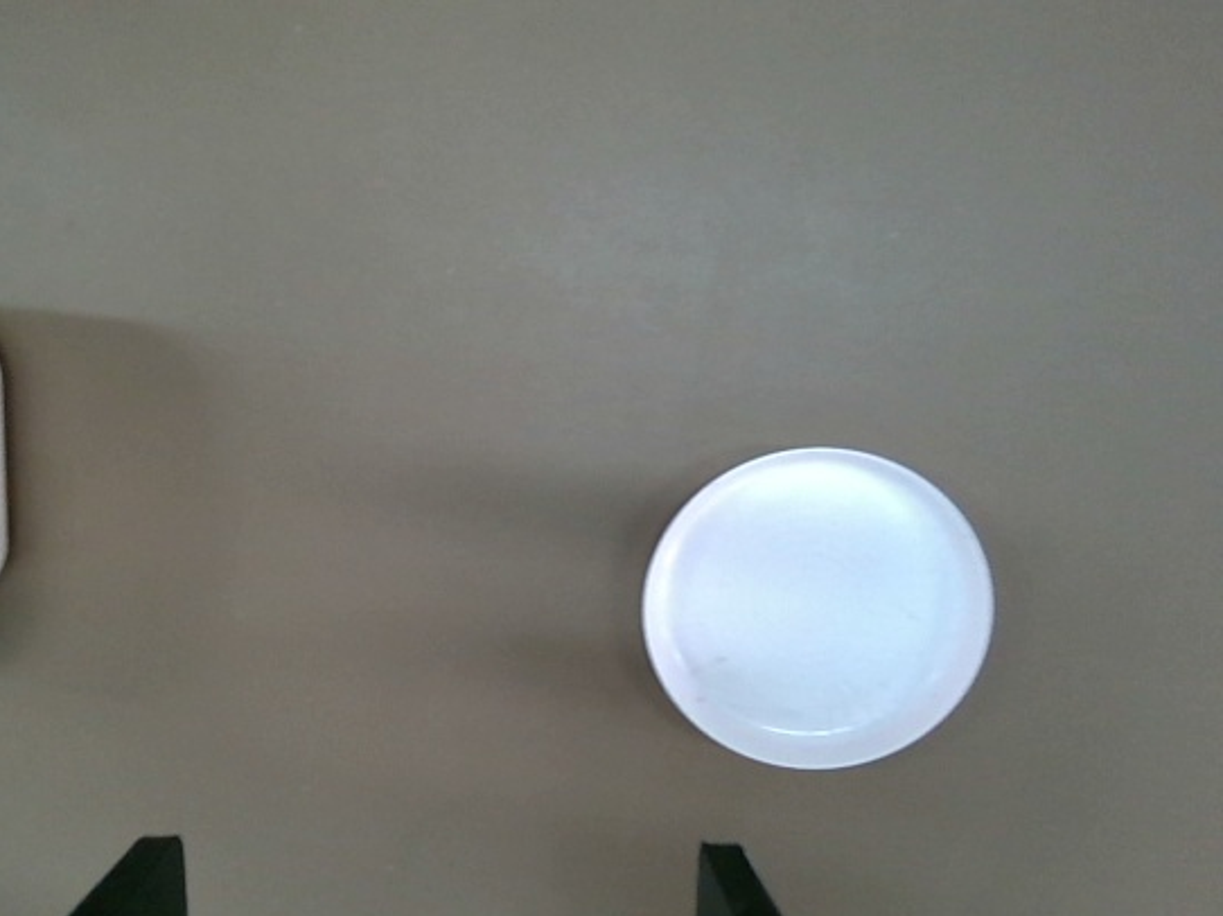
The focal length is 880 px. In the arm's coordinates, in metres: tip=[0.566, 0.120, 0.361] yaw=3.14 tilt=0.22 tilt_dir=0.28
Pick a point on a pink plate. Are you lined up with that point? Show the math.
Pink plate: pixel (817, 605)
Going straight down, the gripper lands at: (610, 538)
Gap right in the picture ≈ 0.118 m
Gap up in the picture ≈ -0.036 m
Picture right, in the arm's axes = (cos(yaw), sin(yaw)) = (cos(3.14), sin(3.14)) = (-1.000, 0.002)
Picture up, in the arm's axes = (-sin(yaw), cos(yaw)) = (-0.002, -1.000)
Move = gap right · picture right + gap up · picture up = 0.118 · (-1.000, 0.002) + (-0.036) · (-0.002, -1.000) = (-0.118, 0.036) m
New position = tip + move = (0.566, 0.120) + (-0.118, 0.036) = (0.448, 0.156) m
Distance to move = √((-0.118)² + 0.036²) = 0.123 m
Lined up (within 0.02 m)? 0.123 ≥ 0.02, so no
